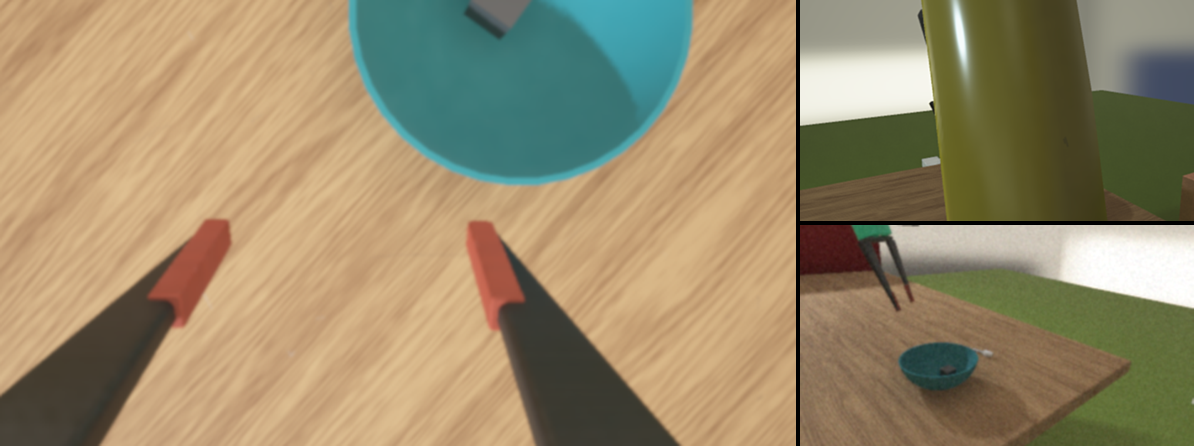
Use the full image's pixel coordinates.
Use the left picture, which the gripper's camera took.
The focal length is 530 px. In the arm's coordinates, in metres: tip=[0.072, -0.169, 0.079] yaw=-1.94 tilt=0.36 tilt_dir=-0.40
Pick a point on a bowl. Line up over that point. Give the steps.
Bowl: at (561, 45)
Going straight down, the gripper lands at: (363, 205)
Gap right in the image ≈ 0.094 m
Gap up in the image ≈ 0.078 m
Image right, in the arm's axes = (cos(yaw), sin(yaw)) = (cos(-1.94), sin(-1.94)) = (-0.361, -0.933)
Image up, in the arm's axes = (-sin(yaw), cos(yaw)) = (0.933, -0.361)
Move = gap right * image right + gap up * image up = 0.094 * (-0.361, -0.933) + 0.078 * (0.933, -0.361) = (0.039, -0.116) m
New position = tip + move = (0.072, -0.169) + (0.039, -0.116) = (0.111, -0.285) m
Distance to move = sqrt(0.039^2 + (-0.116)^2) = 0.122 m
Lined up before the move (within 0.02 m)? 0.122 >= 0.02, so no
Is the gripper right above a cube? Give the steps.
Cube: at (499, 0)
Going straight down, the gripper lands at: (363, 205)
Gap right in the image ≈ 0.060 m
Gap up in the image ≈ 0.092 m
Image right, in the arm's axes = (cos(yaw), sin(yaw)) = (cos(-1.94), sin(-1.94)) = (-0.361, -0.933)
Image up, in the arm's axes = (-sin(yaw), cos(yaw)) = (0.933, -0.361)
Move = gap right * image right + gap up * image up = 0.060 * (-0.361, -0.933) + 0.092 * (0.933, -0.361) = (0.064, -0.089) m
New position = tip + move = (0.072, -0.169) + (0.064, -0.089) = (0.136, -0.258) m
Distance to move = sqrt(0.064^2 + (-0.089)^2) = 0.110 m
Lined up (within 0.02 m)? 0.110 >= 0.02, so no
